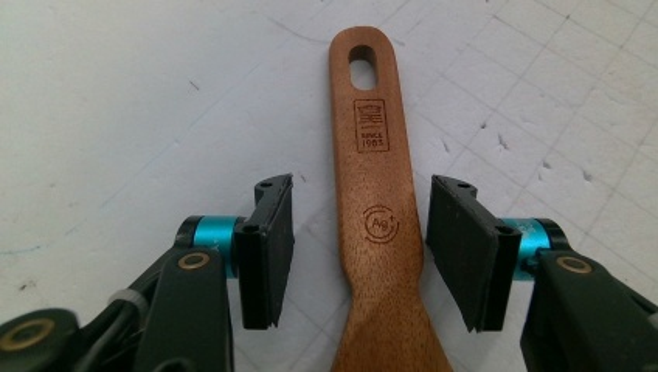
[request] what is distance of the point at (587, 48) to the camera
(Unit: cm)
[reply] ~13.5 centimetres
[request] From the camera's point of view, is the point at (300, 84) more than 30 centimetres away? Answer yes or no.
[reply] No
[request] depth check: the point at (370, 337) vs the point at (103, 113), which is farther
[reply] The point at (103, 113)
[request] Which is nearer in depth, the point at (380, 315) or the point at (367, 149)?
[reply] The point at (380, 315)
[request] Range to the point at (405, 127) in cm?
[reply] ~11.5 centimetres
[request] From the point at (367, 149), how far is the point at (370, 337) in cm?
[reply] ~5.6 centimetres
